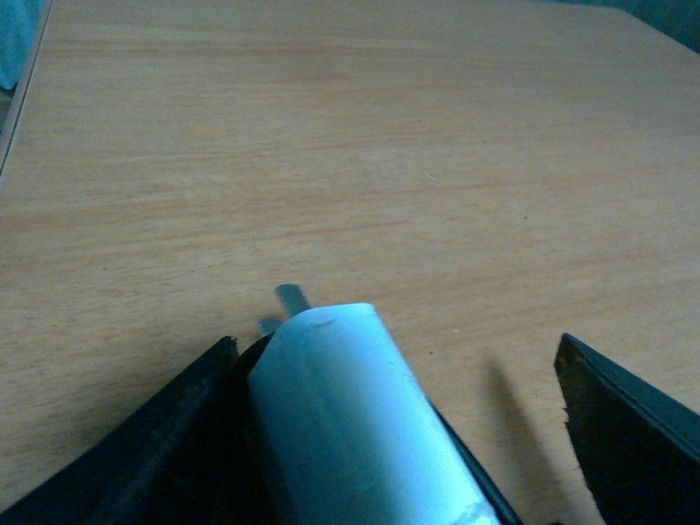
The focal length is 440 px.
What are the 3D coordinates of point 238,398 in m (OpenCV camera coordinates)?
(-0.022, 0.026, 0.088)

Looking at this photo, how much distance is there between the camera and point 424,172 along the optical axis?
0.192 m

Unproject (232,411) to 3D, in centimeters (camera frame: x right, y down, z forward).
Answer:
(-2.4, 2.9, 8.9)

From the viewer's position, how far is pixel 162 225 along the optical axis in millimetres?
143

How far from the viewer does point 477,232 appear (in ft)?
0.556

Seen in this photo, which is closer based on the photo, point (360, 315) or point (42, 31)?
point (360, 315)

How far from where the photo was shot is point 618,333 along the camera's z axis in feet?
0.480

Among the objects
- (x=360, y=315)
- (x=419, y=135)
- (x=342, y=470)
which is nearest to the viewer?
(x=342, y=470)

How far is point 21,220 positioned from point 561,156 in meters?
0.237

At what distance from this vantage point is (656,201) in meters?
0.213

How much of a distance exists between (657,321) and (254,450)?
0.488ft

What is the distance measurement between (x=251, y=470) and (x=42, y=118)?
0.169 m

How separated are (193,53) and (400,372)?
0.223 m

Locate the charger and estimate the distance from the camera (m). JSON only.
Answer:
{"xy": [350, 427], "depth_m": 0.070}

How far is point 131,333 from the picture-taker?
0.378ft

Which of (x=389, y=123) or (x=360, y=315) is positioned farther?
(x=389, y=123)

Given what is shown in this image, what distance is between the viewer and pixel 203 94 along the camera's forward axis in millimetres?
205

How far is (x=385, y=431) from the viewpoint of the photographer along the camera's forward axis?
0.071 m
